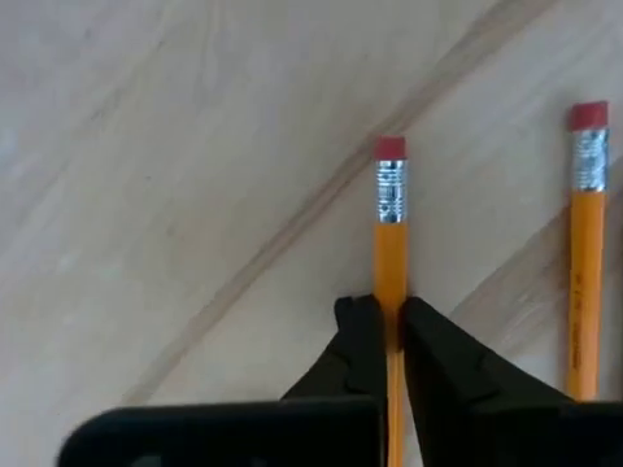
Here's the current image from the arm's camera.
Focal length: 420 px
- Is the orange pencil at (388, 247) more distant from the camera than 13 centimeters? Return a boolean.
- false
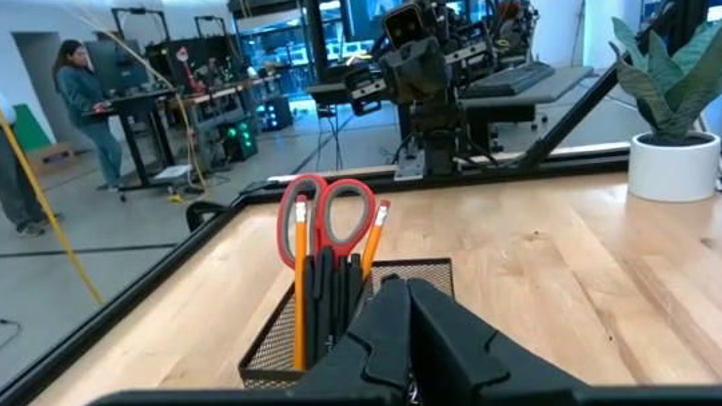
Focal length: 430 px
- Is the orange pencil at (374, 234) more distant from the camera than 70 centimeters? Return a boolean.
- false
